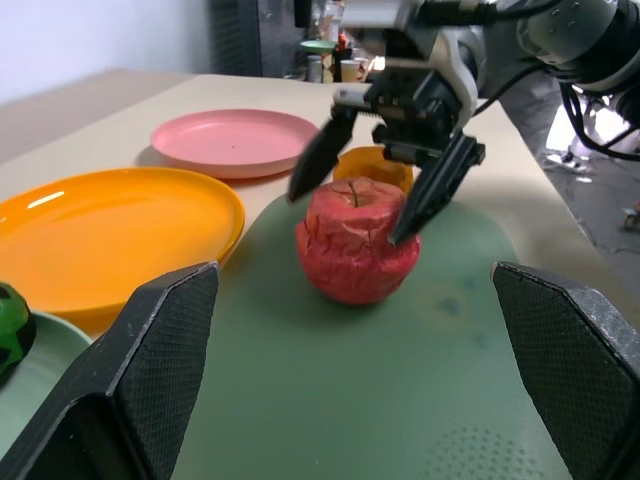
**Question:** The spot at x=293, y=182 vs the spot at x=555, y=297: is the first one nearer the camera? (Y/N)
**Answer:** N

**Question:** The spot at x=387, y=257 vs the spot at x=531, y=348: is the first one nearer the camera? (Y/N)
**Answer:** N

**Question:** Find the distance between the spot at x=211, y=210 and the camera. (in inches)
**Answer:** about 13.3in

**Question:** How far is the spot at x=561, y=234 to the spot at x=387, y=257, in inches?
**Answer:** about 8.0in

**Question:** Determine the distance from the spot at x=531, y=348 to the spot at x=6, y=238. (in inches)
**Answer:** about 13.8in

